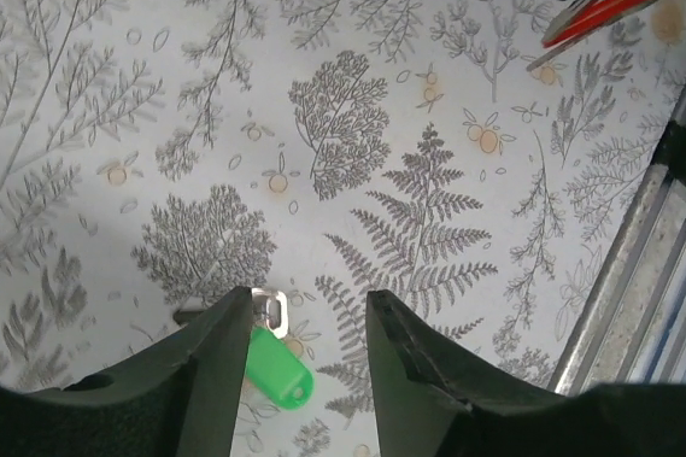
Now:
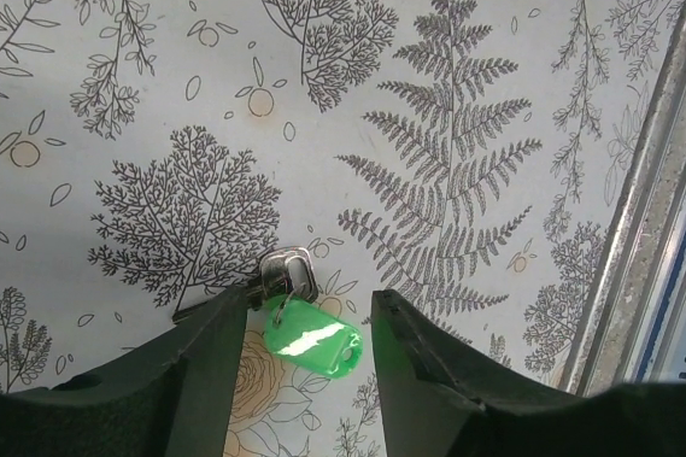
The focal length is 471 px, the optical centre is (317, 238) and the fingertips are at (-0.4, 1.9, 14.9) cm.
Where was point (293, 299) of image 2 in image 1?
[267, 331]
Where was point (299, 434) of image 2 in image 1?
[242, 451]
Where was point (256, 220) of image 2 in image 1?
[254, 262]
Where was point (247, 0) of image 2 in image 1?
[286, 118]
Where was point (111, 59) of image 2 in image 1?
[188, 133]
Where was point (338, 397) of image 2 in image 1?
[282, 429]
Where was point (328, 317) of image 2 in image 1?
[290, 355]
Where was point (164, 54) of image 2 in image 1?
[222, 138]
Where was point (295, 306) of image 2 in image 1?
[267, 337]
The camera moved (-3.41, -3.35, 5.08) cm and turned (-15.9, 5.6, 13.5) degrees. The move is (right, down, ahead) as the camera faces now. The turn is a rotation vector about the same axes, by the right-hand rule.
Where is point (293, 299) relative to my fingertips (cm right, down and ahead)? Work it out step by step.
Same point in image 1: (267, 331)
Lens distortion: small
Without the rotation = (267, 331) rotated by (15.9, -5.6, -13.5) degrees = (229, 215)
Parallax in y = 215 - 299 = -84 px
Pixels from centre = 215 - 238 = -23 px
Depth = (focal length * move down - pixels from centre * move ahead) / parallax = (471 * (-3.35) - (-23) * 5.08) / (-84) = (-1577.85 - (-116.84)) / (-84) = -1461.01 / (-84) = 17.4 cm
Right of the camera = (x - centre x) * depth / focal length = (293 - 317) * 17.4 / 471 = -0.9 cm
Down from the camera = (y - centre y) * depth / focal length = (299 - 238) * 17.4 / 471 = 2.3 cm
Offset = (right, down, depth) - fingertips = (-0.9, 2.3, 17.4) - (-0.4, 1.9, 14.9) = (-0.5, 0.4, 2.5) cm
Between the fingers? no
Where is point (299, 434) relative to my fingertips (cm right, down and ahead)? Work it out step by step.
Same point in image 1: (242, 451)
Lens distortion: small
Without the rotation = (242, 451) rotated by (15.9, -5.6, -13.5) degrees = (236, 326)
Parallax in y = 326 - 434 = -108 px
Pixels from centre = 326 - 238 = 88 px
Depth = (focal length * move down - pixels from centre * move ahead) / parallax = (471 * (-3.35) - 88 * 5.08) / (-108) = (-1577.85 - 447.04) / (-108) = -2024.89 / (-108) = 18.7 cm
Right of the camera = (x - centre x) * depth / focal length = (299 - 317) * 18.7 / 471 = -0.7 cm
Down from the camera = (y - centre y) * depth / focal length = (434 - 238) * 18.7 / 471 = 7.8 cm
Offset = (right, down, depth) - fingertips = (-0.7, 7.8, 18.7) - (-0.4, 1.9, 14.9) = (-0.3, 5.9, 3.8) cm
Between the fingers? no
